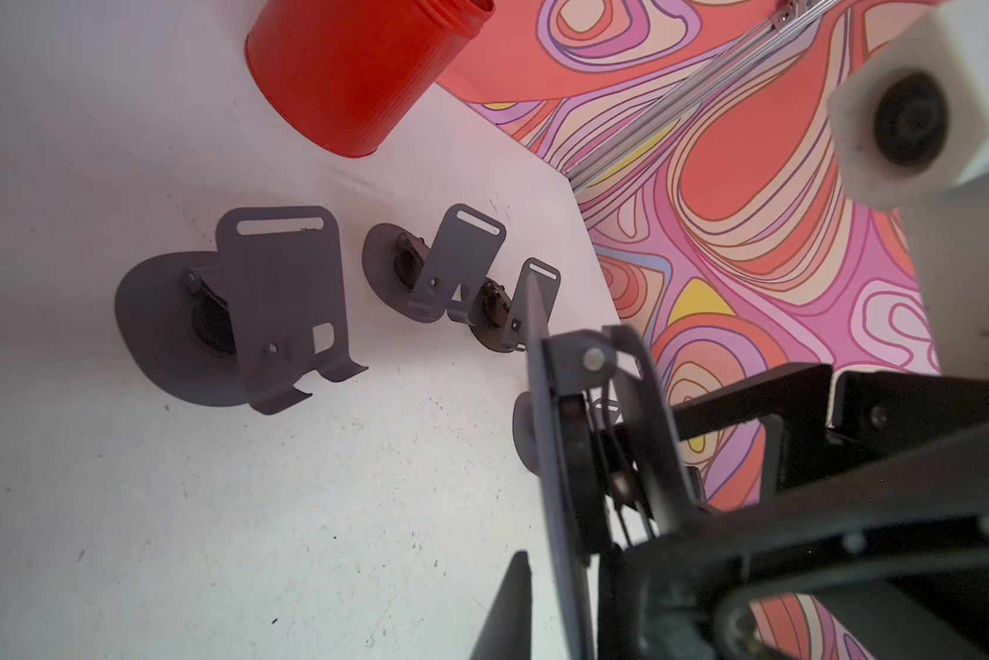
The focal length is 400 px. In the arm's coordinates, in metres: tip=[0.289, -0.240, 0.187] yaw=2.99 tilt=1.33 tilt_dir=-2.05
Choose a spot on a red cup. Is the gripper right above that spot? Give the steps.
Red cup: at (343, 60)
Going straight down, the gripper lands at: (236, 634)
Offset right in the picture ~ -0.097 m (as if seen from straight overhead; perspective puts the point's pixel right of the landing spot)
Offset up in the picture ~ 0.294 m
Picture right, in the arm's axes = (cos(yaw), sin(yaw)) = (cos(2.99), sin(2.99)) = (-0.989, 0.151)
Picture up, in the arm's axes = (-sin(yaw), cos(yaw)) = (-0.151, -0.989)
Move = offset right * picture right + offset up * picture up = -0.097 * (-0.989, 0.151) + 0.294 * (-0.151, -0.989) = (0.052, -0.305) m
New position = tip + move = (0.289, -0.240) + (0.052, -0.305) = (0.341, -0.545) m
Distance to move = sqrt(0.052**2 + (-0.305)**2) = 0.309 m
Lined up (within 0.02 m)? 0.309 >= 0.02, so no
